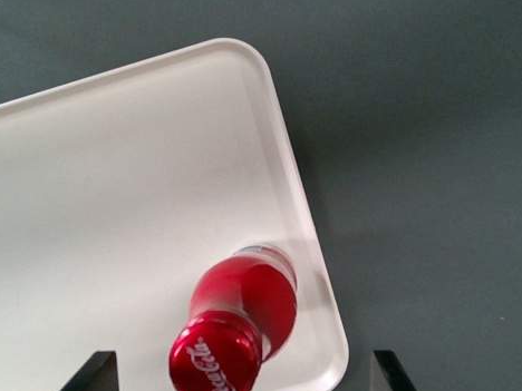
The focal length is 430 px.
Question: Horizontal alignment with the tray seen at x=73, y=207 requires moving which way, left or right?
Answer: Left!

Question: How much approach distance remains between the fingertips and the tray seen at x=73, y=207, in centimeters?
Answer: 16.6 centimeters in the pointing direction.

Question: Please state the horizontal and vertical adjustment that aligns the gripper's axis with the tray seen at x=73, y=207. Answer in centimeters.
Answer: The gripper should go 13.4 centimeters to the left and 3.5 centimeters up.

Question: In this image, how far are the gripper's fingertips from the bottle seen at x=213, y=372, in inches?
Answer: I'd put it at 1.0 inches.

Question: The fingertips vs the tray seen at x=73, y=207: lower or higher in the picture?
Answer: The fingertips are lower in the picture.

